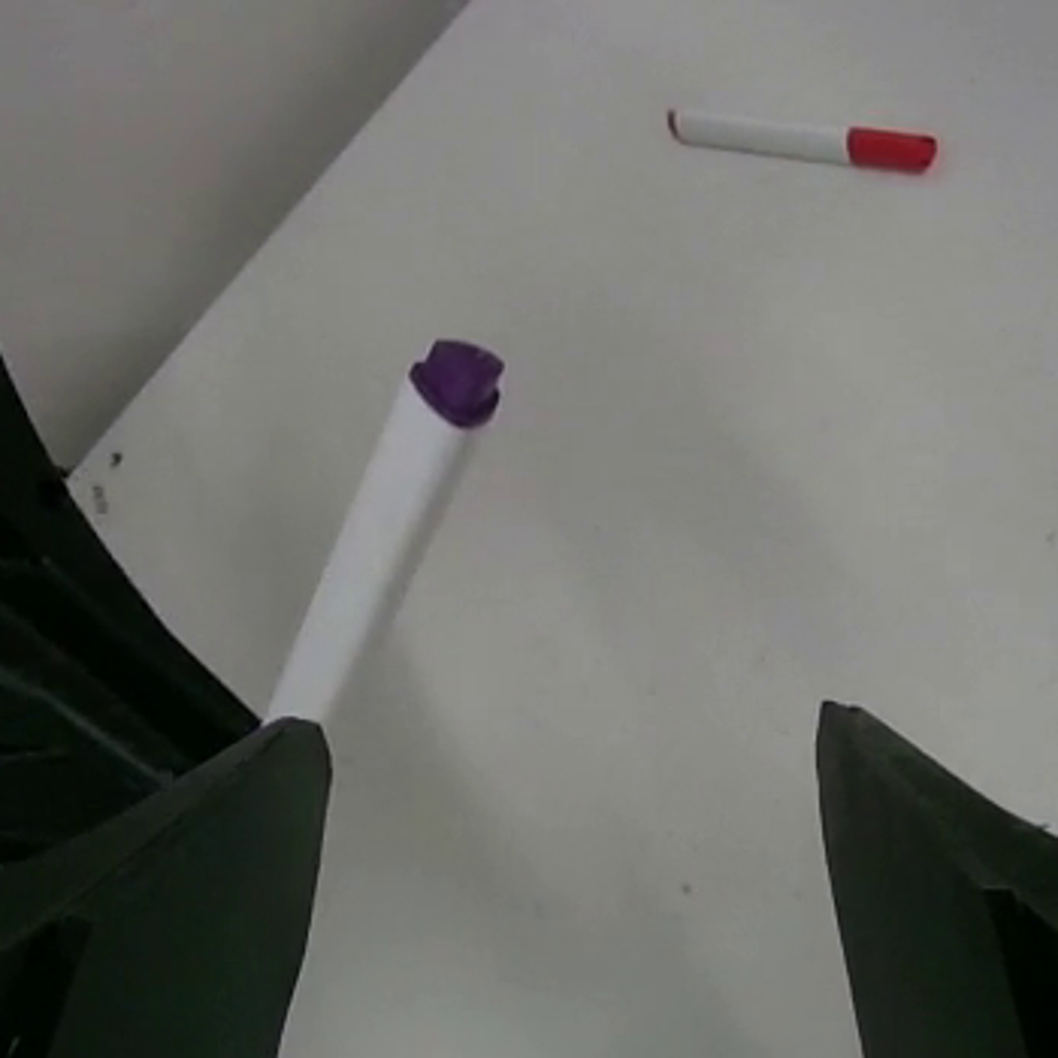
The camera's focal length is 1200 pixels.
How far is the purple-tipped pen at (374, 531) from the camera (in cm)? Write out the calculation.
Real size ≈ 1.1 cm
Edges: (346, 517), (421, 555)
Apparent size = √((421 − 346)² + (555 − 517)²) = 84 px
Distance = focal length × real size ÷ apparent size = 1200 × 1.1 ÷ 84 = 15.7 cm
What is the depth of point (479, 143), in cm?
56.3
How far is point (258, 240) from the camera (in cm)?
71.3
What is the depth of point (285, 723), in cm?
13.9
